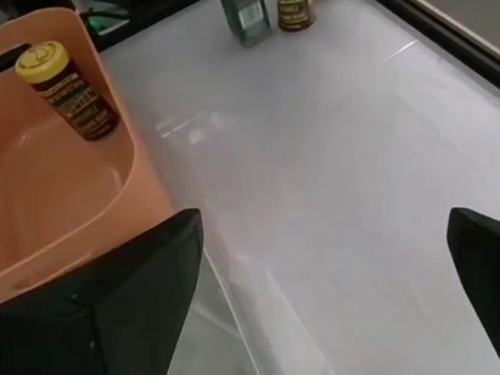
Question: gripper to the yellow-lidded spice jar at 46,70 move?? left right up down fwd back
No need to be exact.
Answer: left by 24 centimetres / up by 0 centimetres / forward by 28 centimetres

